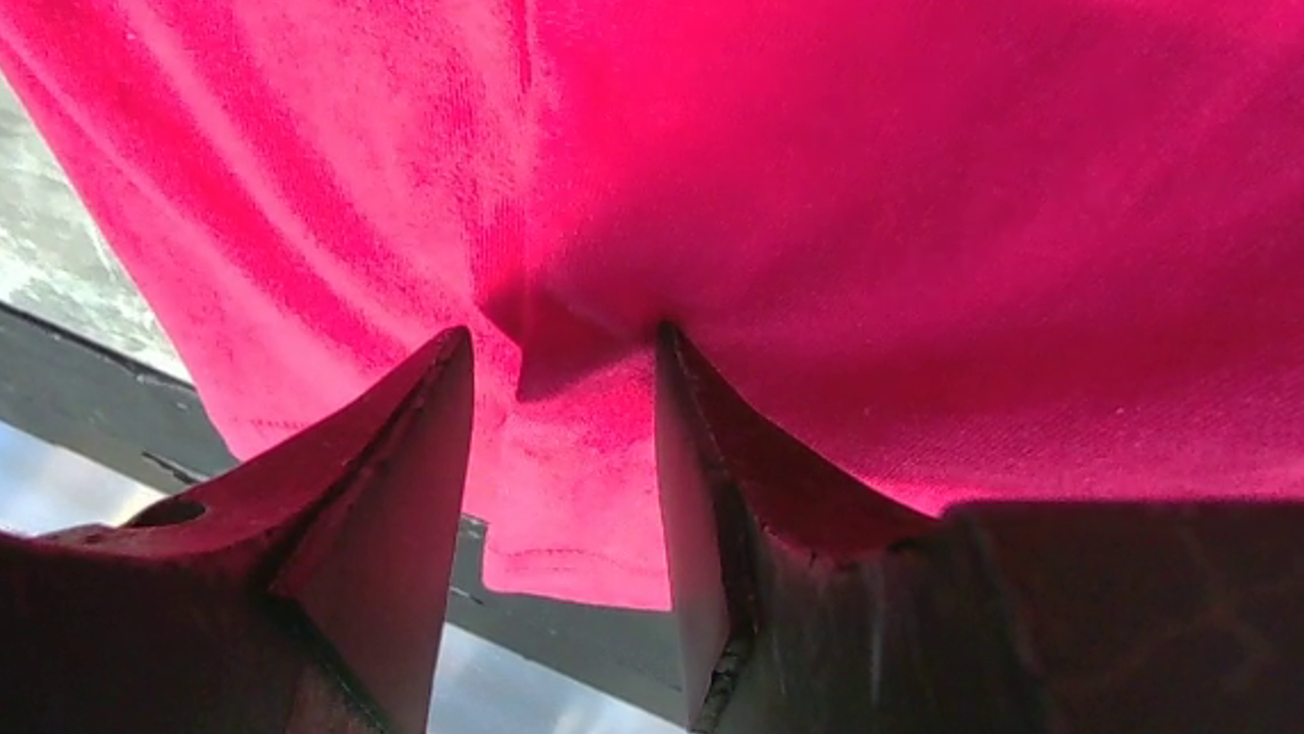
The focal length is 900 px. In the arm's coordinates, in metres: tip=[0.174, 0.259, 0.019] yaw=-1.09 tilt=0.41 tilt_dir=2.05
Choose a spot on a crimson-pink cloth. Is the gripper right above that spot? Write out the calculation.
Crimson-pink cloth: at (851, 35)
Going straight down, the gripper lands at: (562, 342)
Error right in the image ≈ 0.032 m
Error up in the image ≈ 0.064 m
Image right, in the arm's axes = (cos(yaw), sin(yaw)) = (cos(-1.09), sin(-1.09)) = (0.462, -0.887)
Image up, in the arm's axes = (-sin(yaw), cos(yaw)) = (0.887, 0.462)
Move = error right × image right + error up × image up = 0.032 × (0.462, -0.887) + 0.064 × (0.887, 0.462) = (0.072, 0.001) m
Target = tip + move = (0.174, 0.259) + (0.072, 0.001) = (0.246, 0.260) m
Distance to move = √(0.072² + 0.001²) = 0.072 m
Lined up (within 0.02 m)? 0.072 ≥ 0.02, so no
